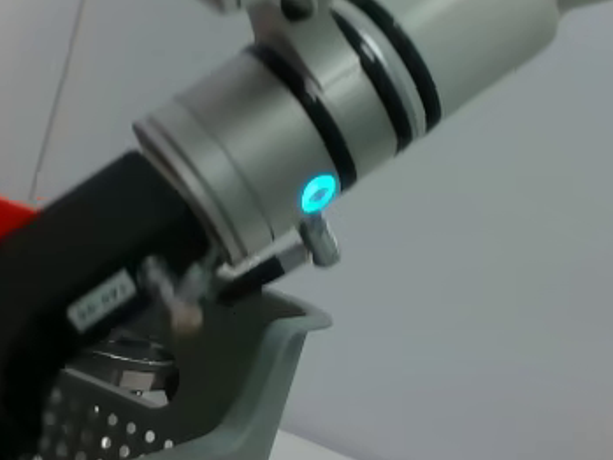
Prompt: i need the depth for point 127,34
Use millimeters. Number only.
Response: 724

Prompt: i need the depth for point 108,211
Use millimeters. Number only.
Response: 319

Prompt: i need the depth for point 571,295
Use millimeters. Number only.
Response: 941

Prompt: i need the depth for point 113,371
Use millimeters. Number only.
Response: 614

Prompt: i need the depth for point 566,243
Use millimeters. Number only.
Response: 944

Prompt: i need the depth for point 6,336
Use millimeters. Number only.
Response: 308

